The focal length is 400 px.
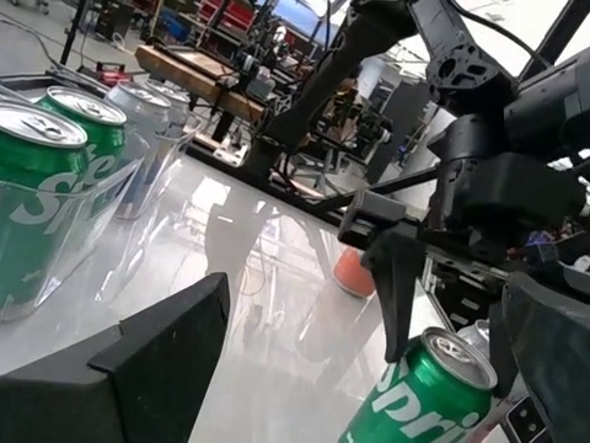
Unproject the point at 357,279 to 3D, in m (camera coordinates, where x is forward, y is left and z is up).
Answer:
(0.558, -0.089, -0.083)

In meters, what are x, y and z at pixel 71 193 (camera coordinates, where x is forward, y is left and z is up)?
(0.264, 0.140, 0.017)

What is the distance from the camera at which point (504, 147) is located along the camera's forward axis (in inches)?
11.59

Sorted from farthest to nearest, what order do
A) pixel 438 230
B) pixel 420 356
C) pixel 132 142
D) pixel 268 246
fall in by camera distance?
pixel 268 246
pixel 132 142
pixel 438 230
pixel 420 356

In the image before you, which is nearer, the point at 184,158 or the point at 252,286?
the point at 252,286

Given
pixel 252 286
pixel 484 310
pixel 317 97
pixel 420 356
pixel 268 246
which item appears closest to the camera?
pixel 420 356

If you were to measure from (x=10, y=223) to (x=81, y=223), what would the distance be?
0.05 metres

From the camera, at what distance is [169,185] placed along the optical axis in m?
0.60

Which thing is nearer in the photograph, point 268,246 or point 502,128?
point 502,128

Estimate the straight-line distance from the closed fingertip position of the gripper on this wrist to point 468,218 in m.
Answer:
0.18

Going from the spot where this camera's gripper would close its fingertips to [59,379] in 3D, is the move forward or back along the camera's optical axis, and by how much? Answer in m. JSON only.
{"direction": "back", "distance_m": 0.049}

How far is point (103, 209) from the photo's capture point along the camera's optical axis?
1.094 feet

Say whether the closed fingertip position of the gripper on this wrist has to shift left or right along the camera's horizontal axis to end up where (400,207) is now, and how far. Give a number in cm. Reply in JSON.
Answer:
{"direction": "right", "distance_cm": 5.4}

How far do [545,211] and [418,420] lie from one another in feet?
0.50

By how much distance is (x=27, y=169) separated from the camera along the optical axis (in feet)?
0.78

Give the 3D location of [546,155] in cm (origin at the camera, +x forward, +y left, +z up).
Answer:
(27.2, -18.2, 4.8)

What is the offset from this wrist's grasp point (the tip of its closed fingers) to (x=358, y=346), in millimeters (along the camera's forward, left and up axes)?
(351, -54, -126)

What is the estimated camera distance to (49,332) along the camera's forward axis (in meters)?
0.29

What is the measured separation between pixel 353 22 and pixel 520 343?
21.16 inches

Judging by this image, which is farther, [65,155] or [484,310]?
[484,310]

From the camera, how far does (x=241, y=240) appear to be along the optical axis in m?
0.56

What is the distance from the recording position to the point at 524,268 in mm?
275

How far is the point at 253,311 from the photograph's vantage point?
425mm

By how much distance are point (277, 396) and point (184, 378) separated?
27.4cm

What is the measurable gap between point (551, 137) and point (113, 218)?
428mm

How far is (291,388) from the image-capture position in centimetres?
34.9

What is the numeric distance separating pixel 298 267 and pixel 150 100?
282mm
